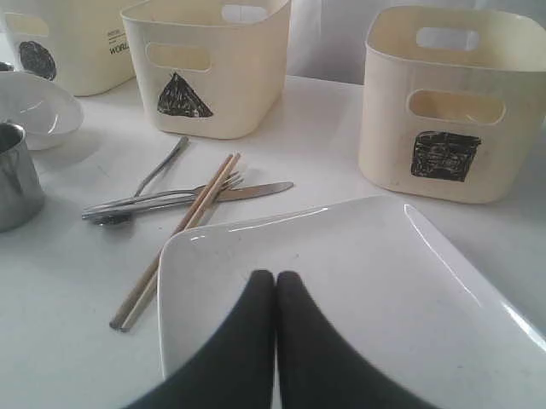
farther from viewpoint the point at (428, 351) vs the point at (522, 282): The point at (522, 282)
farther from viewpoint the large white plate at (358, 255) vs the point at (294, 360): The large white plate at (358, 255)
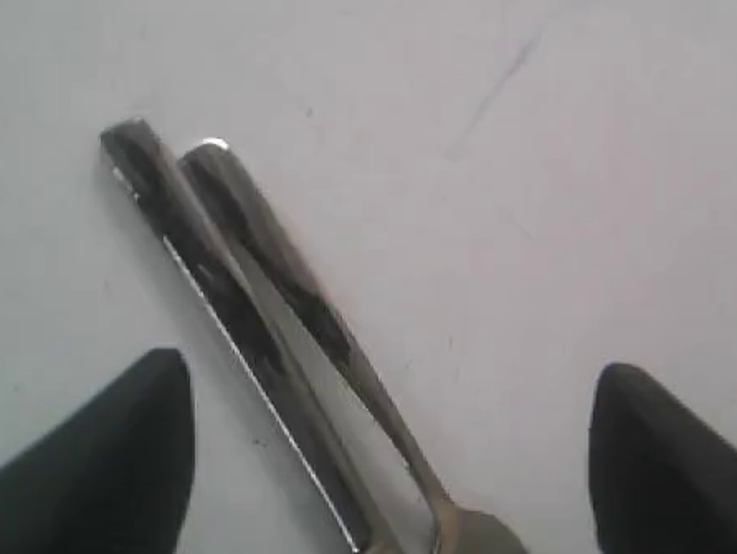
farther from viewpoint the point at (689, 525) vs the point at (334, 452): The point at (334, 452)
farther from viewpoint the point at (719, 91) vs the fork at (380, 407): The point at (719, 91)
